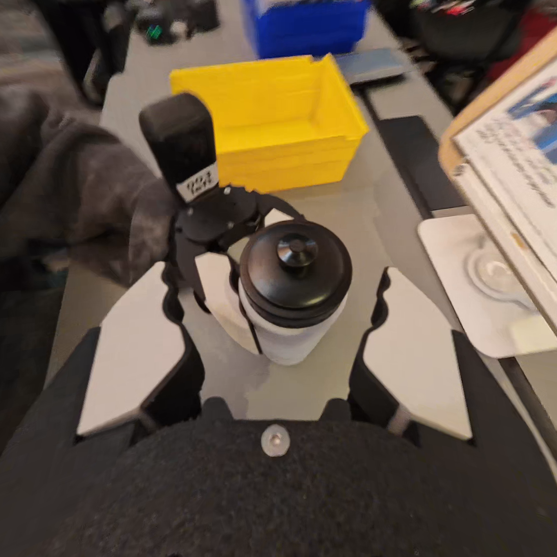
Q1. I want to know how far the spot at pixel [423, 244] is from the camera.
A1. About 15.0 inches from the camera.

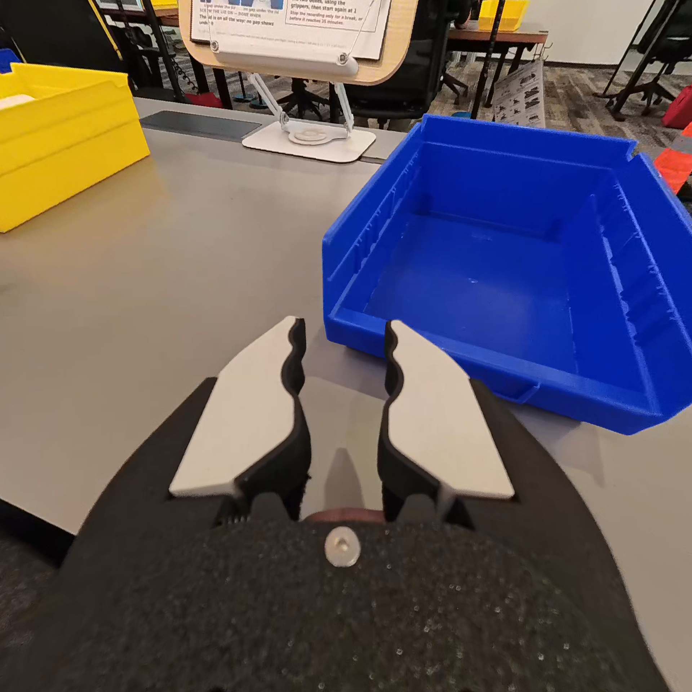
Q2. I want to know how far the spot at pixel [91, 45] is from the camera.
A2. About 56.1 inches from the camera.

